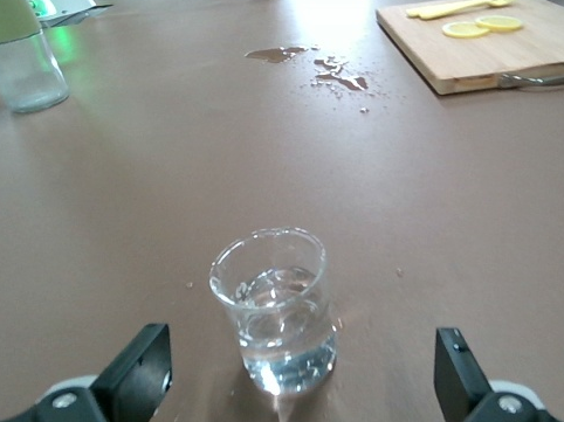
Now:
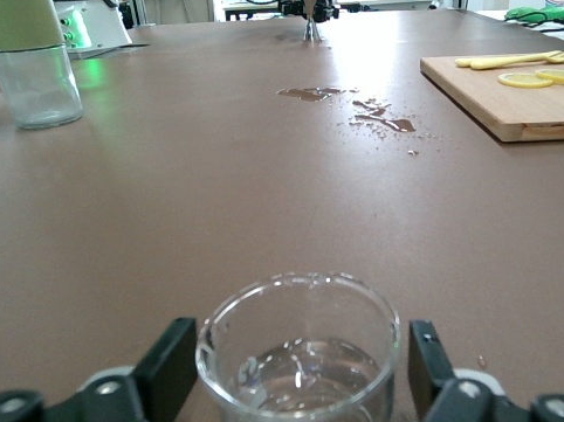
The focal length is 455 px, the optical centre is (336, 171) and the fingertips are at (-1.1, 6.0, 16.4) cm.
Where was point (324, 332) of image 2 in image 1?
[284, 264]
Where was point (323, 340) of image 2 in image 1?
[284, 269]
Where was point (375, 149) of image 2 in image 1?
[332, 109]
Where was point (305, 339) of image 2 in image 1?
[273, 270]
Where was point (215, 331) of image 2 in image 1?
[219, 269]
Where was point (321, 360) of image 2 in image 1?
[284, 281]
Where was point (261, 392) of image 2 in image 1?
[251, 303]
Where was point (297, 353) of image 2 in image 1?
[270, 278]
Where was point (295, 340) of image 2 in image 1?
[268, 271]
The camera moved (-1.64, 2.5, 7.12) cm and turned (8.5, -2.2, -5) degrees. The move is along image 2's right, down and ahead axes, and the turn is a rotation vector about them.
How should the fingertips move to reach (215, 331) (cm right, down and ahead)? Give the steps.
In image 1: (219, 269)
Lens distortion: small
Without the rotation = (219, 269) rotated by (-8.5, 2.2, 5) degrees = (222, 331)
Disparity in x = 222 - 215 = 7 px, too small to triangulate
Depth ≈ 15.8 cm
Right of the camera = (x - centre x) * depth / focal length = (215 - 336) * 15.8 / 455 = -4.2 cm
Down from the camera = (y - centre y) * depth / focal length = (331 - 171) * 15.8 / 455 = 5.6 cm
From the fingertips = (right, down, depth) - fingertips = (-4.2, 5.6, 15.8) - (-1.1, 6.0, 16.4) = (-3.1, -0.4, -0.6) cm
Would closing now pinch that exact spot? maybe
